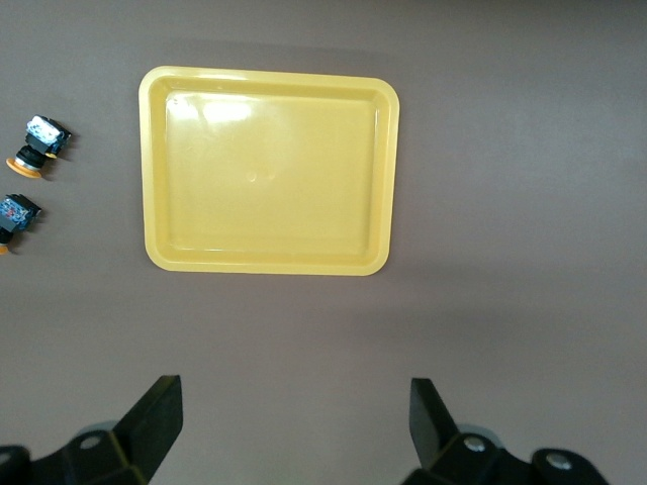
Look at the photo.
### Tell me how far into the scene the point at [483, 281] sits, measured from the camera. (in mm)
That's 591 mm.

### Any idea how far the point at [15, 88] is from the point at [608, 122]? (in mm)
Approximately 813 mm.

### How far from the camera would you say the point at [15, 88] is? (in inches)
19.9 in.

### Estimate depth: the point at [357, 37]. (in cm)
Estimated at 51.8 cm.

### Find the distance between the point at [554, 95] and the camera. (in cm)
Approximately 54.7 cm.

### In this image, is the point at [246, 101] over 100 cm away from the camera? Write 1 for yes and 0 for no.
0

